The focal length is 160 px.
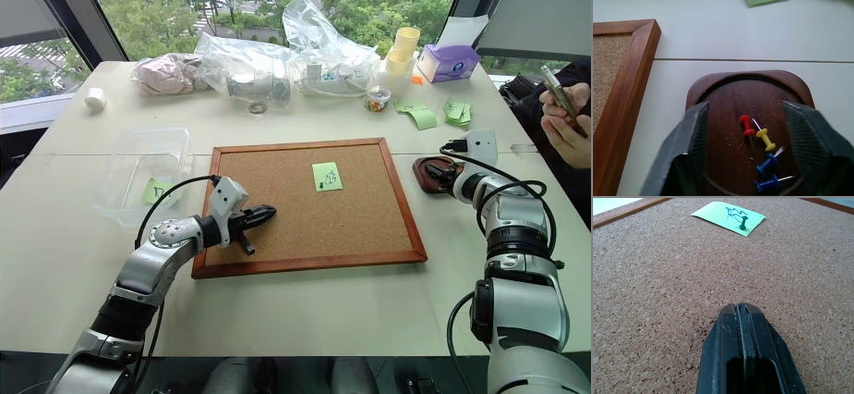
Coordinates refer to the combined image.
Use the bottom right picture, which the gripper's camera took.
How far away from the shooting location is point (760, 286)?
12.5 centimetres

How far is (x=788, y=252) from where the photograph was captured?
0.514ft

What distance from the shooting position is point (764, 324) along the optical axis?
0.074 m

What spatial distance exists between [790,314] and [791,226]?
0.435ft

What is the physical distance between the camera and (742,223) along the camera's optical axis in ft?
0.576

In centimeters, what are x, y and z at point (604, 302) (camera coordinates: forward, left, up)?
(10.4, 7.9, -0.3)

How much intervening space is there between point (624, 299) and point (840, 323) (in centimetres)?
15.0

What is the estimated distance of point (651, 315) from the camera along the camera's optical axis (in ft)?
0.332

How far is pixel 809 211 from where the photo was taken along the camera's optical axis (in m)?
0.223

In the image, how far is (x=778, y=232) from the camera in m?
0.179

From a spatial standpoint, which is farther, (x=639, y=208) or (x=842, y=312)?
(x=639, y=208)

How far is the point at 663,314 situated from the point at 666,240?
0.085m

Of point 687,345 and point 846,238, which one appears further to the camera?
point 846,238

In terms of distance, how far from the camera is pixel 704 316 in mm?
104

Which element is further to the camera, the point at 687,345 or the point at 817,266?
the point at 817,266

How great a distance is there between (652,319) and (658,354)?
0.077 feet

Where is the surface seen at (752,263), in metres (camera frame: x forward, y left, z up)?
(0.141, -0.026, 0.031)
